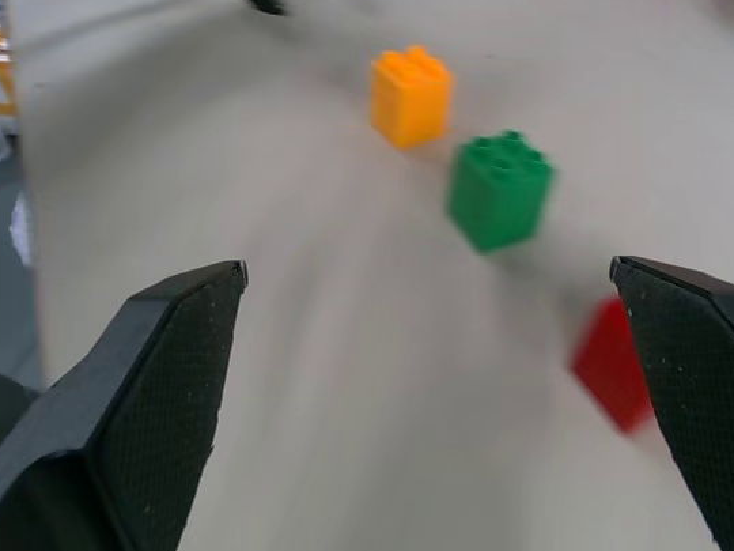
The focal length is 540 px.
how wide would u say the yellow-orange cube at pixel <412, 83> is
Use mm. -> About 43 mm.
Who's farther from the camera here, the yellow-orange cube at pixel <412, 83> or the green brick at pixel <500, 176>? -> The yellow-orange cube.
